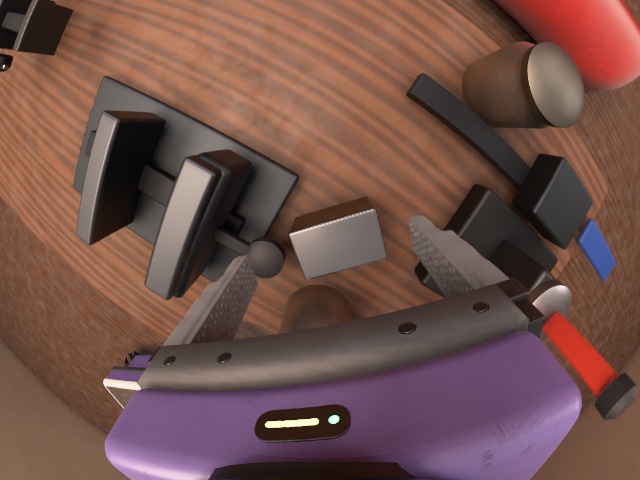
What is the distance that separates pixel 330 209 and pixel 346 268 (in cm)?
6.9

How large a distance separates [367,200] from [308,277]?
0.103 metres

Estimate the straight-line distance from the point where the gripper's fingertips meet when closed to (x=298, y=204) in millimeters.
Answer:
149

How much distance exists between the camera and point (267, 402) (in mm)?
52

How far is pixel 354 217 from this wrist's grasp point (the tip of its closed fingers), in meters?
0.087

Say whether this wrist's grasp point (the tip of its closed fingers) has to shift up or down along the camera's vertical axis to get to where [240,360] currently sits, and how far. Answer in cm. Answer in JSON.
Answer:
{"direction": "down", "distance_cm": 2.4}

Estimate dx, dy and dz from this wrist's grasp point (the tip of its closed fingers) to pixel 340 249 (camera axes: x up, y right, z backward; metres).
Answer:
(-0.001, 0.014, -0.089)

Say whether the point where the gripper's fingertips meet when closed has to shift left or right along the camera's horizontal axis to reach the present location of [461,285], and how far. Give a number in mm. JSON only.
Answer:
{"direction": "right", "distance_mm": 50}

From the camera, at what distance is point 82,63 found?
0.250m

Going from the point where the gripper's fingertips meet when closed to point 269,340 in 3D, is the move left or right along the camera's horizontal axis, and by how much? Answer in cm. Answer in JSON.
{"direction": "left", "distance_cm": 2.1}

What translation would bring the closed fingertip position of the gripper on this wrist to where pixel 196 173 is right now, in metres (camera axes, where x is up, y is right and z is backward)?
(0.063, -0.108, -0.022)

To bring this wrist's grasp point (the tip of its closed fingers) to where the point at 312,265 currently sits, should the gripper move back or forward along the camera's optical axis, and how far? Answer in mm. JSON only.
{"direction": "forward", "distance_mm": 97}

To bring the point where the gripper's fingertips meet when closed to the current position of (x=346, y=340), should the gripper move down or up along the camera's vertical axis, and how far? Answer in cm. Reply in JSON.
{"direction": "down", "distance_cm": 1.7}

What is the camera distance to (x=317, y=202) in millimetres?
320

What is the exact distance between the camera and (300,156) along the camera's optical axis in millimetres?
302

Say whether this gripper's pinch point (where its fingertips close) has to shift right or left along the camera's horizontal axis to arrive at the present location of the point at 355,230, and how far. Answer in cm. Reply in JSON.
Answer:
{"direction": "right", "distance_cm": 2.8}

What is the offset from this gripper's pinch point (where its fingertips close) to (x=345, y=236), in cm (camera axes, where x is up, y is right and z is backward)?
(1.2, 1.8, -8.4)

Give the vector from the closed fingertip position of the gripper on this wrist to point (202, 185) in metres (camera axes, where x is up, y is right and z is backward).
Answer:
(0.053, -0.103, -0.026)

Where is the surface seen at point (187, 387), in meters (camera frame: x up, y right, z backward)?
(-0.040, -0.036, -0.062)

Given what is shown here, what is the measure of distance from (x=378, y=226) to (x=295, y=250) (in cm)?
8.5
